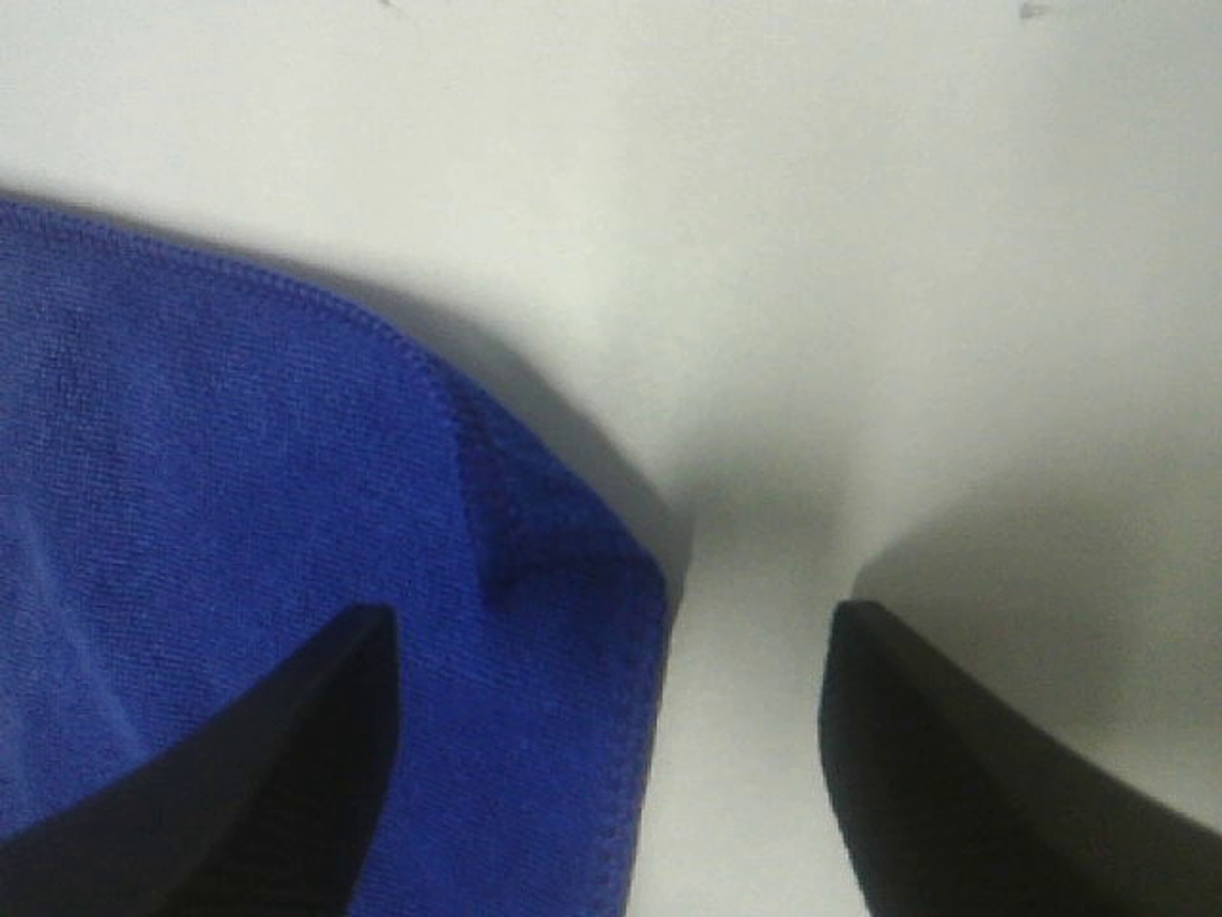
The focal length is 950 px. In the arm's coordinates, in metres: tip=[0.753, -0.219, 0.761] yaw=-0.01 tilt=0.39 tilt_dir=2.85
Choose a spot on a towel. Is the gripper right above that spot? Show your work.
Towel: at (210, 535)
Going straight down, the gripper lands at: (657, 613)
Offset right in the image ≈ -0.082 m
Offset up in the image ≈ -0.001 m
Image right, in the arm's axes = (cos(yaw), sin(yaw)) = (cos(-0.01), sin(-0.01)) = (1.000, -0.010)
Image up, in the arm's axes = (-sin(yaw), cos(yaw)) = (0.010, 1.000)
Move = offset right * image right + offset up * image up = -0.082 * (1.000, -0.010) + (-0.001) * (0.010, 1.000) = (-0.082, 0.000) m
Goal = tip + move = (0.753, -0.219) + (-0.082, 0.000) = (0.671, -0.219) m
Length of the move = sqrt((-0.082)^2 + 0.000^2) = 0.082 m
Lined up (within 0.02 m)? 0.082 >= 0.02, so no
